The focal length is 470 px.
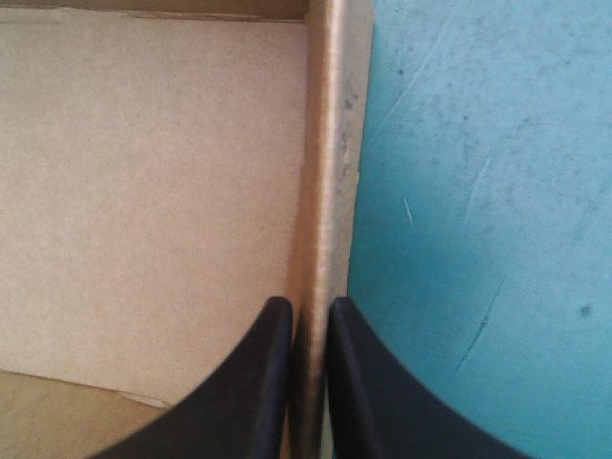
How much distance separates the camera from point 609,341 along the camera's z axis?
182 millimetres

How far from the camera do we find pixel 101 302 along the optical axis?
0.726 ft

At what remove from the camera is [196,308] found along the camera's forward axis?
0.21 m

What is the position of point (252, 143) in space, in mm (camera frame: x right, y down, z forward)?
(-22, -27, 199)

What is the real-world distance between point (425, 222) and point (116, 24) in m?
0.16

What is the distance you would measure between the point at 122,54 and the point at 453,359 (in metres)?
0.19

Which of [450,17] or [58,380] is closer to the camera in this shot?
[450,17]

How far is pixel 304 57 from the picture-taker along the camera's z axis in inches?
7.56

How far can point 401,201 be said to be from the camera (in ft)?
0.63

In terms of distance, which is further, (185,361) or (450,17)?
(185,361)

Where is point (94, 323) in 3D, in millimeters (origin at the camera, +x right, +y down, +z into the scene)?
(-98, 55, 223)

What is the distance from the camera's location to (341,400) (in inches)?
3.62

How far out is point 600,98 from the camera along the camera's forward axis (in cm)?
17.5

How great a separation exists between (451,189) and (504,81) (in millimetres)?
45

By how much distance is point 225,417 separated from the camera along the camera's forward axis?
2.72 inches

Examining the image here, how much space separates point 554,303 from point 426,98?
0.09 meters
